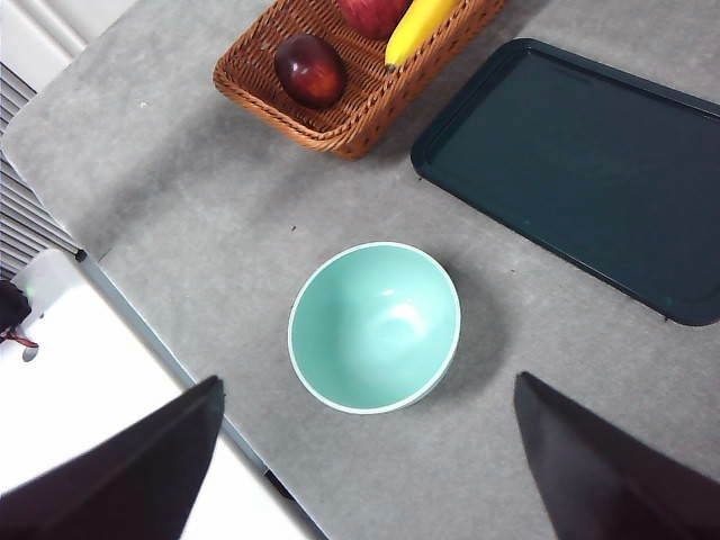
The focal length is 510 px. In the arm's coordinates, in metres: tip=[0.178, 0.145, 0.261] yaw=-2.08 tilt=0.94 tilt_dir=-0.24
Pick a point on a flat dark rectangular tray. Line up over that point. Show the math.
Flat dark rectangular tray: pixel (585, 169)
Where the gripper would land: (495, 498)
Gap right in the picture ≈ 0.096 m
Gap up in the picture ≈ 0.230 m
Picture right, in the arm's axes = (cos(yaw), sin(yaw)) = (cos(-2.08), sin(-2.08)) = (-0.487, -0.873)
Picture up, in the arm's axes = (-sin(yaw), cos(yaw)) = (0.873, -0.487)
Move = gap right × picture right + gap up × picture up = 0.096 × (-0.487, -0.873) + 0.230 × (0.873, -0.487) = (0.154, -0.196) m
Goal = tip + move = (0.178, 0.145) + (0.154, -0.196) = (0.332, -0.051) m
Distance to move = √(0.154² + (-0.196)²) = 0.249 m
Lined up already (within 0.02 m)? 0.249 ≥ 0.02, so no
